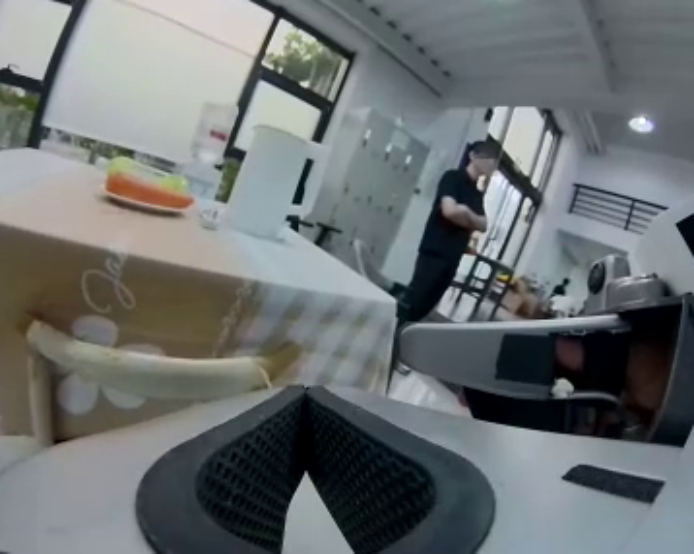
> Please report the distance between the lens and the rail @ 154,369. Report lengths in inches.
10.5 in.
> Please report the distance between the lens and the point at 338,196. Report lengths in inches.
97.4 in.
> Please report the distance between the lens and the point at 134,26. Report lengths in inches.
60.0 in.
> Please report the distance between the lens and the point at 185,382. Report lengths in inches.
11.6 in.
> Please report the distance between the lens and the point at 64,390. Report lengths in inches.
10.7 in.
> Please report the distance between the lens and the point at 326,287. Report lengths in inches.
18.2 in.
